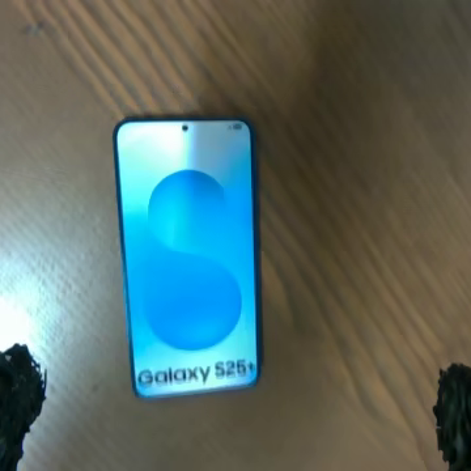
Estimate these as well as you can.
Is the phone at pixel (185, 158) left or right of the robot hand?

Left

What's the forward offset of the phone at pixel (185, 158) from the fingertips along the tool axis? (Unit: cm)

15.5 centimetres

